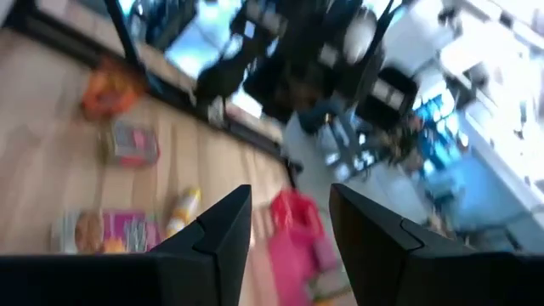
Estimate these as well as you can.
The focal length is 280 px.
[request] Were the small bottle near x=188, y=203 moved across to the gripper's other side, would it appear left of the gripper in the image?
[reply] No.
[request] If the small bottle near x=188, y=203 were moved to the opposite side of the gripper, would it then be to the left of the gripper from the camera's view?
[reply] No.
